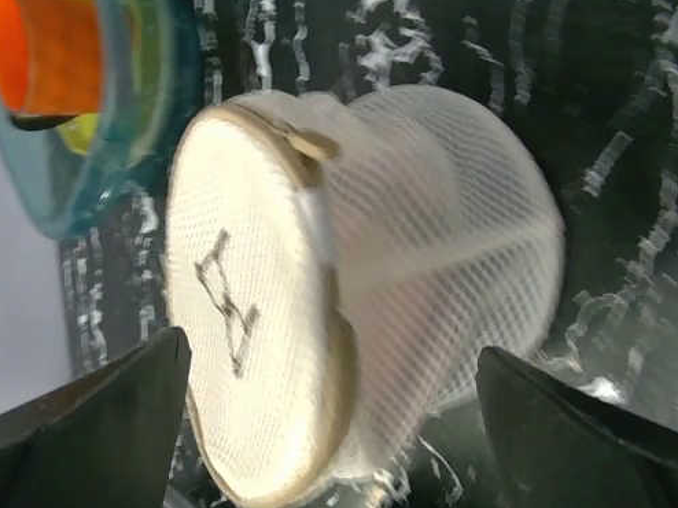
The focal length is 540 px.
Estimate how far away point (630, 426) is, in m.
0.088
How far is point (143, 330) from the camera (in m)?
0.552
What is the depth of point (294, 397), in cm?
17.7
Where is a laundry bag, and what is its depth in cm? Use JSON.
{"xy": [438, 254], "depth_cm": 20.7}
